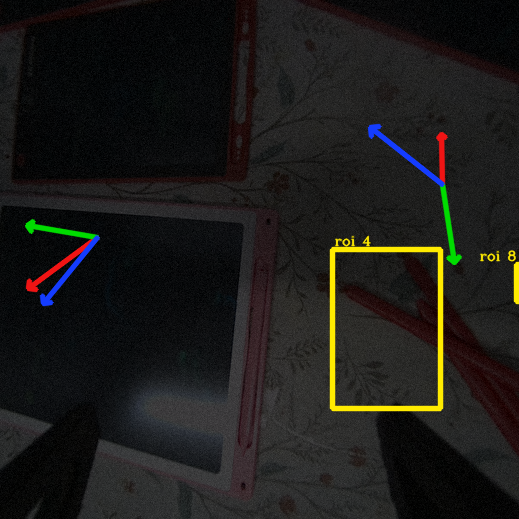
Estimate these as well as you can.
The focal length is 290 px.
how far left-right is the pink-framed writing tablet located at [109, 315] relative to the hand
108 millimetres to the left.
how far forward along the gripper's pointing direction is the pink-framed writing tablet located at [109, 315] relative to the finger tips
Around 124 millimetres.
